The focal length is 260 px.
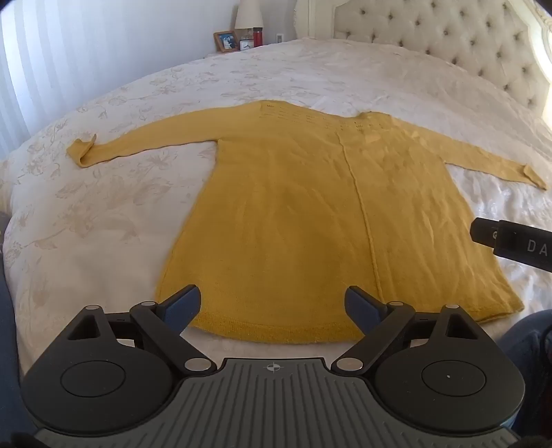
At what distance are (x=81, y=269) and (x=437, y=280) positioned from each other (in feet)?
1.200

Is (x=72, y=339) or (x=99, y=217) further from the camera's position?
(x=99, y=217)

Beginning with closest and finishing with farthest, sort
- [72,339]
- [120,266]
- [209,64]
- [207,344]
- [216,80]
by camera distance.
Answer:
[72,339] < [207,344] < [120,266] < [216,80] < [209,64]

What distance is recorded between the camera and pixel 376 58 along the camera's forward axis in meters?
0.820

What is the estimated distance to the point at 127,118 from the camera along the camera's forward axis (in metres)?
0.484

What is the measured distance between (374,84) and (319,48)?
472 millimetres

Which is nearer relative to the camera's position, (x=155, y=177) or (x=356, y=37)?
(x=155, y=177)

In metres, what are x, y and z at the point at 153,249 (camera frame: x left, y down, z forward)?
(0.119, 0.020, 0.239)

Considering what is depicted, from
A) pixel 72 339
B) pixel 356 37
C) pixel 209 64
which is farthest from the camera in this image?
pixel 356 37

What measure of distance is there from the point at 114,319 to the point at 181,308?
1.39 inches

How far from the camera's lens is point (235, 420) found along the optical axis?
0.138ft

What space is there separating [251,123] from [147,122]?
23.2 centimetres

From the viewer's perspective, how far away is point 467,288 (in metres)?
0.199

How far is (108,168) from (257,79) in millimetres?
482

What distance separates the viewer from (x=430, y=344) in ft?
0.203

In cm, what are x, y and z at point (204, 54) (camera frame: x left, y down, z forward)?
(44.2, -115.4, 135.3)

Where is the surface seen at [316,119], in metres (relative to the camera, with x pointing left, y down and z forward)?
(-0.082, -0.207, 0.440)

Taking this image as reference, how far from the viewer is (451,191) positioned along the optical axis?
30.3 centimetres

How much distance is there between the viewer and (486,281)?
203 millimetres

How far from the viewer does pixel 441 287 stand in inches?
7.95

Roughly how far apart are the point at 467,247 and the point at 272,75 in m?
0.665

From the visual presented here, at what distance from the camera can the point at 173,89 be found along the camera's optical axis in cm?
58.9

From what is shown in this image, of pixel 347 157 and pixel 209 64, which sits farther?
pixel 209 64
